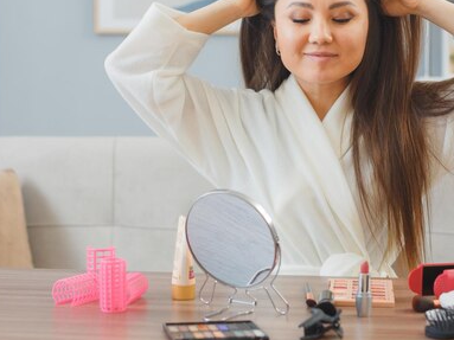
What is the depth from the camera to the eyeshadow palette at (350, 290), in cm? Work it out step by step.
Edges: (328, 289), (393, 290)
Physical size across the line of sight ~ 9.3 cm
Apparent size = sqrt((393 - 328)**2 + (290 - 289)**2) = 65 px
Focal length ~ 970 px
Depth = focal length * physical size / apparent size = 970 * 9.3 / 65 = 138.8 cm
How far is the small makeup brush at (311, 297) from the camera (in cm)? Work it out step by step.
Edges: (305, 284), (315, 307)
Physical size across the line of sight ~ 3.4 cm
Apparent size = sqrt((315 - 305)**2 + (307 - 284)**2) = 25 px
Depth = focal length * physical size / apparent size = 970 * 3.4 / 25 = 131.9 cm
